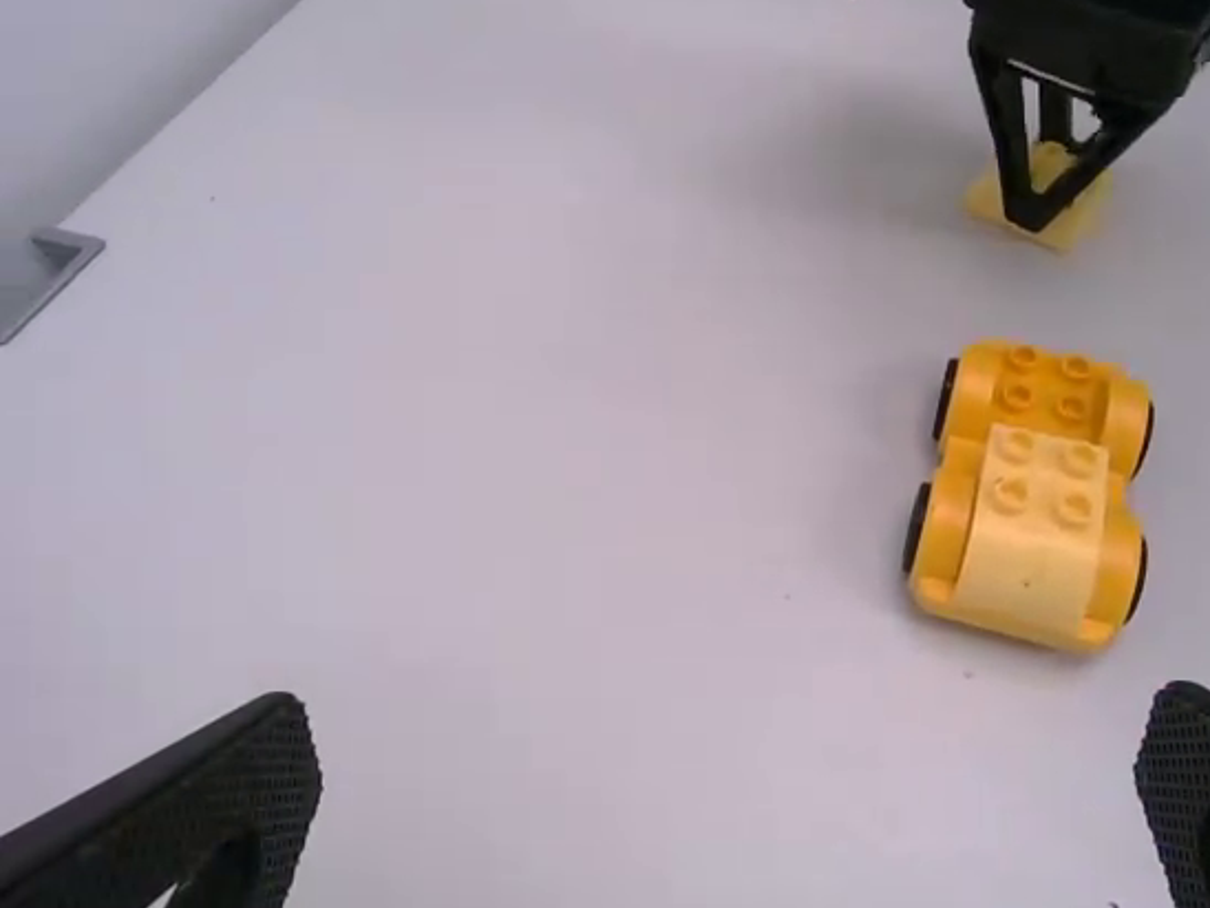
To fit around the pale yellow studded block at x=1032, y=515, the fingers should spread 32 mm.
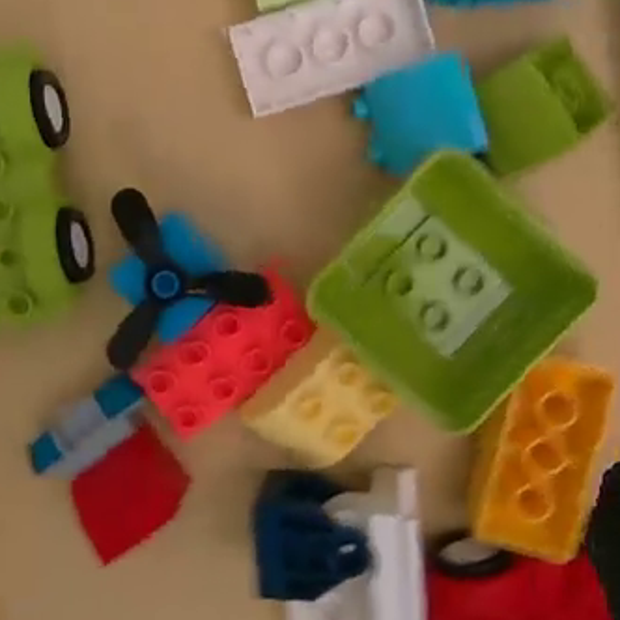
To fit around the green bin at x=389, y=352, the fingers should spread 66 mm.
